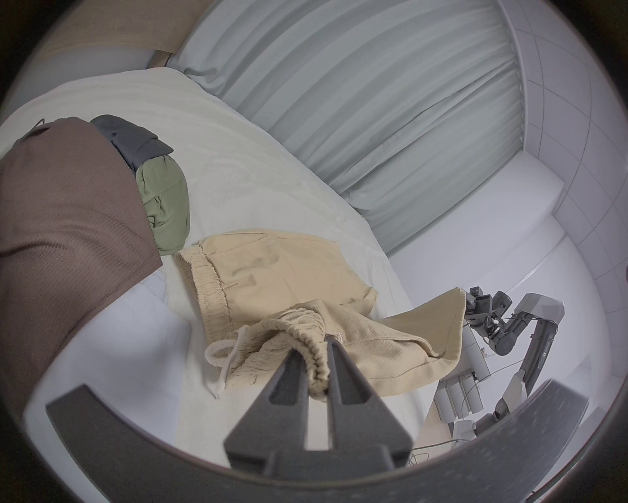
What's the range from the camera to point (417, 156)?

1169 mm

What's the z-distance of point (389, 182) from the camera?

1355 mm

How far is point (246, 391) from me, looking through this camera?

140 mm

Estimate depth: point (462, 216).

1627 mm

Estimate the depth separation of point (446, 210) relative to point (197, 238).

1546 mm

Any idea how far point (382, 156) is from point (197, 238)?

1352 mm

